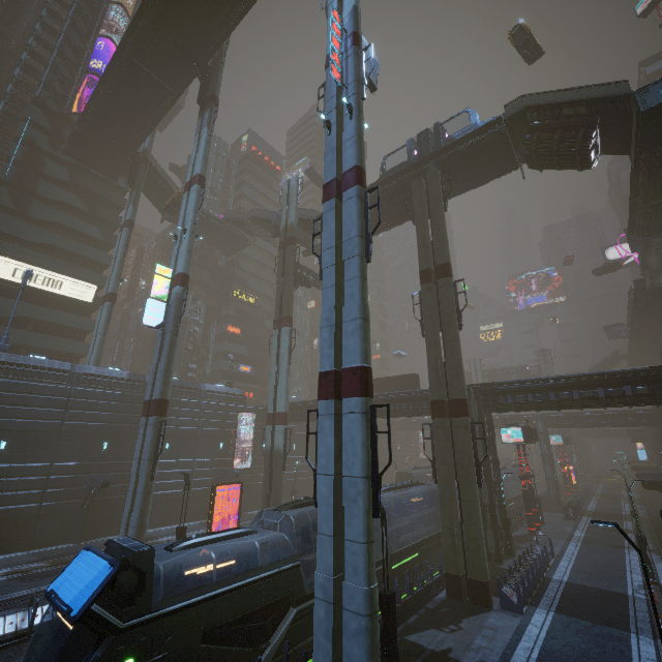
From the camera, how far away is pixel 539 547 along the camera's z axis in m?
23.9

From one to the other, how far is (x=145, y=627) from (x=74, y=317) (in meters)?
40.4

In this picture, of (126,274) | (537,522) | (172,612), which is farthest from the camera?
(126,274)

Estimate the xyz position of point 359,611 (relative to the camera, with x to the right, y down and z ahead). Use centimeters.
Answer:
(81, 803, 946)

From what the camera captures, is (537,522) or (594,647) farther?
(537,522)

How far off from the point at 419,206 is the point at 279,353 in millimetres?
17362

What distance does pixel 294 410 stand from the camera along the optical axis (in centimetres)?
3850

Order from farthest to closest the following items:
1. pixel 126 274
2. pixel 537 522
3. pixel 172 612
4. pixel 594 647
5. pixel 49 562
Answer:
1. pixel 126 274
2. pixel 537 522
3. pixel 49 562
4. pixel 594 647
5. pixel 172 612

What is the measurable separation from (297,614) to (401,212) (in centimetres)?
2939

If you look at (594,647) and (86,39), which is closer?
(594,647)

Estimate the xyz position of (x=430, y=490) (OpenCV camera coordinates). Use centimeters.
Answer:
(740, 1184, 2453)

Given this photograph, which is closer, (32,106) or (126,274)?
(32,106)

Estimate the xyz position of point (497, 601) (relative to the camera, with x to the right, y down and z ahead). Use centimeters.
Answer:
(856, 1394, 1706)

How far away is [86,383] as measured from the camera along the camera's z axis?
29234mm

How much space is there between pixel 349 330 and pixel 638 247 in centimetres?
3847

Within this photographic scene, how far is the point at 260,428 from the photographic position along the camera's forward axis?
41.9 m

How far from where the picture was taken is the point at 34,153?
128 ft

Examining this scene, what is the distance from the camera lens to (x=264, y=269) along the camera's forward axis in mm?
61875

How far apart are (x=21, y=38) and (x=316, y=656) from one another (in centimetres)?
10199

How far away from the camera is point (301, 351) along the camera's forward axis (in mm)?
69188

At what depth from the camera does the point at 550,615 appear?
15.7 meters

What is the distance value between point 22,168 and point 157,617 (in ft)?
167

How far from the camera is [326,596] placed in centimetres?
1023
